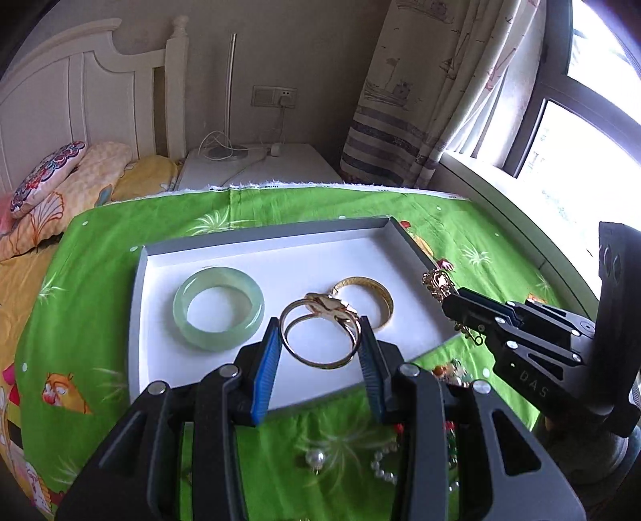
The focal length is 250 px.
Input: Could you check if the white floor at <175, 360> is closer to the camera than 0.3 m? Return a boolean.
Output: true
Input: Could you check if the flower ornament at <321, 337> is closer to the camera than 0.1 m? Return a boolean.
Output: false
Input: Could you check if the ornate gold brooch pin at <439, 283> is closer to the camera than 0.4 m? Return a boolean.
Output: true
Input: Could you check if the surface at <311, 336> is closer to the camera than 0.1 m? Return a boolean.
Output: false
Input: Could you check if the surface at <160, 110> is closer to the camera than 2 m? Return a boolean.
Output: true
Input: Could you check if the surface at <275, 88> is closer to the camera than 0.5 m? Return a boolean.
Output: false
